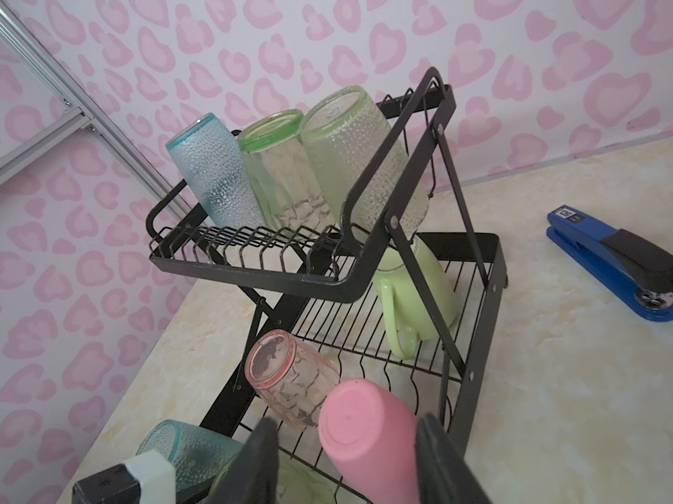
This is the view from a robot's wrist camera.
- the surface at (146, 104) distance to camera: 701 mm
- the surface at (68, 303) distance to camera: 689 mm
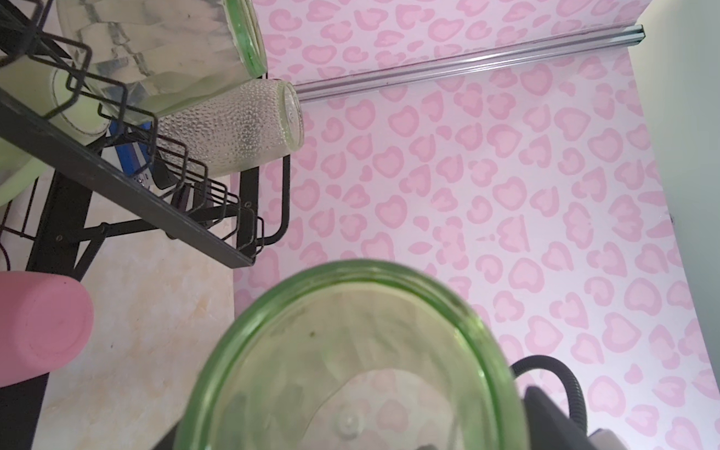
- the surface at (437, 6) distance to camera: 662 mm
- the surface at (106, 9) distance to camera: 195 mm
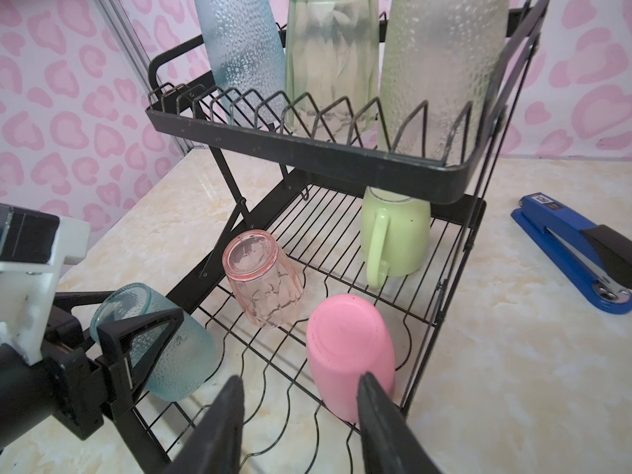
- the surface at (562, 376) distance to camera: 270 mm
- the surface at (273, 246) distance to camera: 284 mm
